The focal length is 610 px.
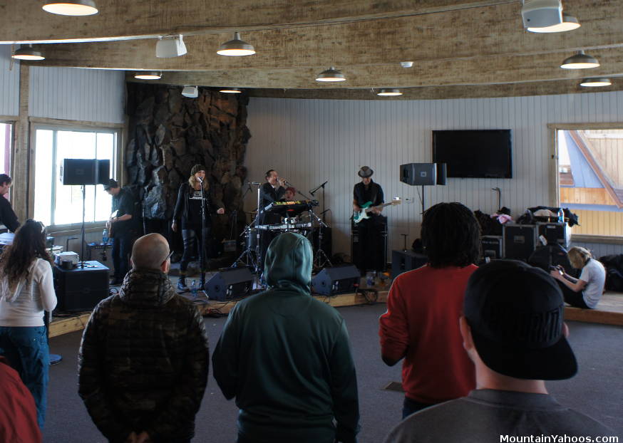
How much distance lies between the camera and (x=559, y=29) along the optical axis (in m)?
4.54

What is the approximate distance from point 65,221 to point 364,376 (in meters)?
5.91

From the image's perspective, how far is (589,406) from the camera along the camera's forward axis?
463 centimetres

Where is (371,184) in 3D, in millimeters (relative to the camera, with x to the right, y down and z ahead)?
(1001, -622, 10055)

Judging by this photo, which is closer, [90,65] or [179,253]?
[90,65]

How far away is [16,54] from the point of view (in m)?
6.75

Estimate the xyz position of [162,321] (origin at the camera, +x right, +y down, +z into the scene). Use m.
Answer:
(-0.57, 0.38, 2.31)

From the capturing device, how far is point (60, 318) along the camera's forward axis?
668cm

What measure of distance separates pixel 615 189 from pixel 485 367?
34.3ft

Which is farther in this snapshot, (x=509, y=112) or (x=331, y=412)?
(x=509, y=112)

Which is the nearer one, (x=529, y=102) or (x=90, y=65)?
(x=90, y=65)

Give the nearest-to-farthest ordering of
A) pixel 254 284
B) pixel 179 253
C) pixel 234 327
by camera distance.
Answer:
1. pixel 234 327
2. pixel 254 284
3. pixel 179 253

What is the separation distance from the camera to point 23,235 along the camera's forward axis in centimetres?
380

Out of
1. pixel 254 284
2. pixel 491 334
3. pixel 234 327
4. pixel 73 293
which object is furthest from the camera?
pixel 254 284

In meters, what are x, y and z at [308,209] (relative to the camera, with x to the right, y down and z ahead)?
(-0.05, -0.18, 8.80)

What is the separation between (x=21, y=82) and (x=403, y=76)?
5319 mm

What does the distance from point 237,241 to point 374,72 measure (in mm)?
4101

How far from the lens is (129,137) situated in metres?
10.2

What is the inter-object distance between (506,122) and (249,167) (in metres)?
4.91

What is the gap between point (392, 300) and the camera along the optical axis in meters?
2.34

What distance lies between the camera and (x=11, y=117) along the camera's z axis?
26.5 feet

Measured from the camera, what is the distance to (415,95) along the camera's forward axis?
10.9 meters

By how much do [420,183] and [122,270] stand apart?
460 cm
